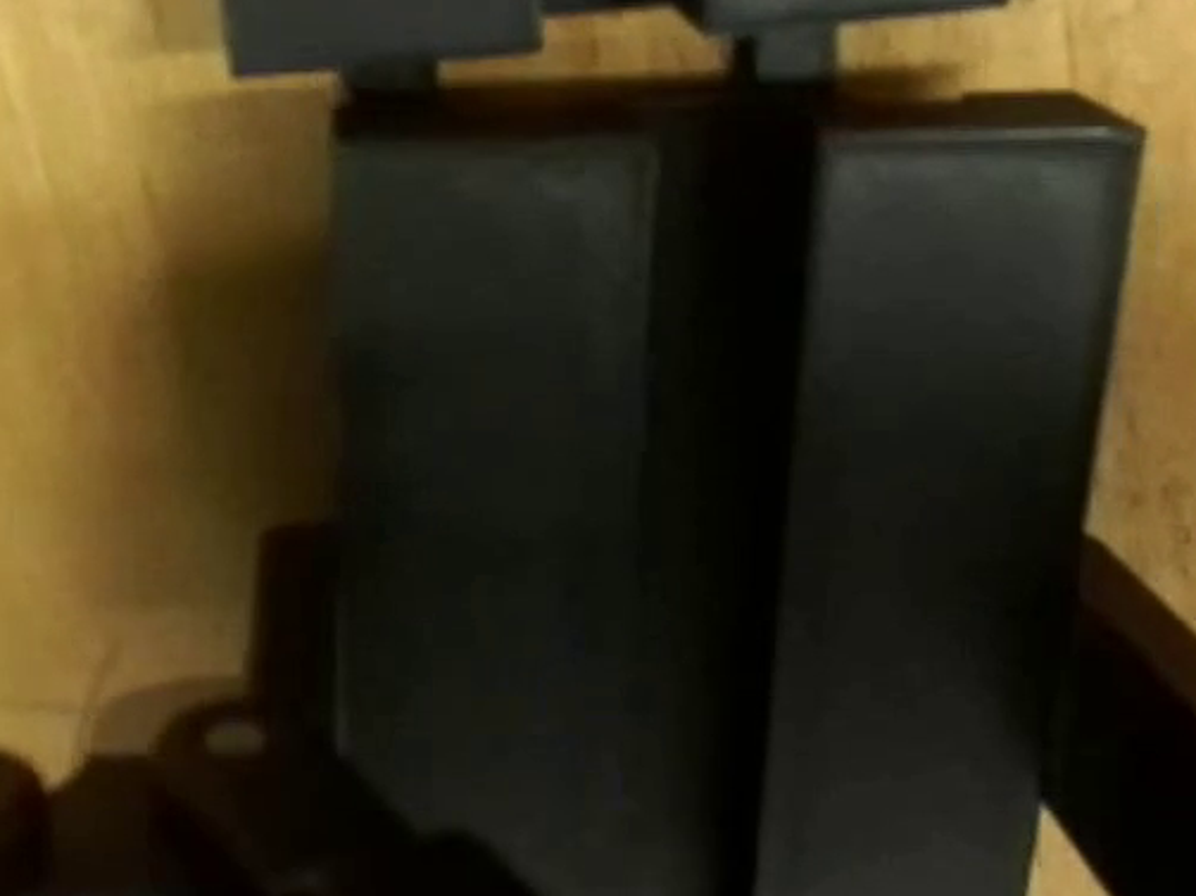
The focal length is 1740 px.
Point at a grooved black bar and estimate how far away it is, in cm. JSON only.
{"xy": [976, 191], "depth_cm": 12.9}
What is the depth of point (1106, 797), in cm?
14.8
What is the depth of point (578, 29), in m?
0.148
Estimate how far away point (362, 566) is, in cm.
13.9
